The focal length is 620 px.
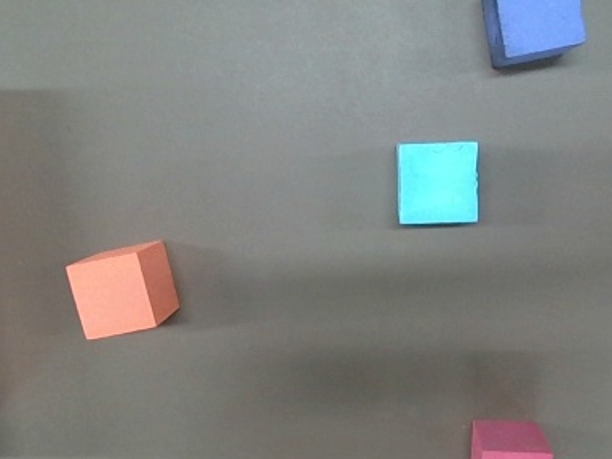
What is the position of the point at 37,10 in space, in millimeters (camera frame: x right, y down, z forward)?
(-221, -180, 545)

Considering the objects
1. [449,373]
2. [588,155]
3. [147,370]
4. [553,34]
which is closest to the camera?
[553,34]

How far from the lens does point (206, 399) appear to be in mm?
574

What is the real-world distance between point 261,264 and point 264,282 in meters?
0.016

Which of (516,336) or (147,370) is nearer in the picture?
(516,336)

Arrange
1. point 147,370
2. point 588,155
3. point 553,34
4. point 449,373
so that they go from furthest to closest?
point 147,370 → point 449,373 → point 588,155 → point 553,34

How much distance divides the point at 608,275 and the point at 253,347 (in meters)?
0.320

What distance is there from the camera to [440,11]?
1.648ft

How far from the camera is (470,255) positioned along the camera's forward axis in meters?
0.525

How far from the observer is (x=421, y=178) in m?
0.464

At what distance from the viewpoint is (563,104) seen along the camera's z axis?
19.64 inches

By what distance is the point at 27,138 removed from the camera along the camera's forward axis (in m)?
0.561

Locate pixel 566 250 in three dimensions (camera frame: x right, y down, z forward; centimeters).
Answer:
(22.4, 1.8, 51.4)

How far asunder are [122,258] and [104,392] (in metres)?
0.160

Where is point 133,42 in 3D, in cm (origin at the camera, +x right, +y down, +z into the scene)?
(-14.2, -15.4, 53.8)

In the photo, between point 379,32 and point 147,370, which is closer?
point 379,32

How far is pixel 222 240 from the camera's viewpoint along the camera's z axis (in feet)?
1.810

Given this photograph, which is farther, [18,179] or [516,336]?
[18,179]

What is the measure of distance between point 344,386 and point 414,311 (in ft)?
0.311

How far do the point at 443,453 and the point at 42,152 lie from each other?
44.6cm

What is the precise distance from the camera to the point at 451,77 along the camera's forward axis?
50.8 cm

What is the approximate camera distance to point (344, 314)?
1.794 feet

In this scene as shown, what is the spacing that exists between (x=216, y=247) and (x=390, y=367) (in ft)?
0.616
